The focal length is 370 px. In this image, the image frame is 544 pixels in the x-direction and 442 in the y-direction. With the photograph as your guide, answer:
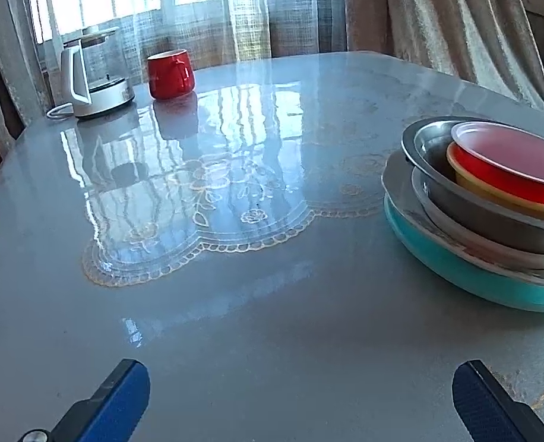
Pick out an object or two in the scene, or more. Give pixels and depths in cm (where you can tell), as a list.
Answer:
- kettle (92, 77)
- red mug (171, 74): 63.0 cm
- worktop (244, 291): 23.6 cm

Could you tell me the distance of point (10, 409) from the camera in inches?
6.42

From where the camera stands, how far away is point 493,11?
103.7cm

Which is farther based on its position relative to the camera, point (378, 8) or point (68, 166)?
point (378, 8)

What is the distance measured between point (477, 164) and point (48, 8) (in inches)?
60.32

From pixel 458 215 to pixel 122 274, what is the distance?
9.48 inches

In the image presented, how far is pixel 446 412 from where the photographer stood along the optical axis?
0.151m

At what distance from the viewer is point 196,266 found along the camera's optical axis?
0.853 ft

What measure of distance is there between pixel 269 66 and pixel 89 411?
88.2 cm

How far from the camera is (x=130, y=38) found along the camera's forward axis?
0.998 metres

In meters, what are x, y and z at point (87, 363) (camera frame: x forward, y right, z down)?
(0.193, -0.117, 0.085)

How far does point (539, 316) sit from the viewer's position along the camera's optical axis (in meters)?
0.188

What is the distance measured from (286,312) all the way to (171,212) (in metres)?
0.159

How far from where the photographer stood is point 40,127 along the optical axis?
0.680 metres

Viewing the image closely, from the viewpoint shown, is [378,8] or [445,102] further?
[378,8]

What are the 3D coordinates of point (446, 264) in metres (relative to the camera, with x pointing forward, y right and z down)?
(0.209, 0.109, 0.026)

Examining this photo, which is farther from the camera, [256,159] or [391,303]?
[256,159]

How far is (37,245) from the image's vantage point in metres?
0.305
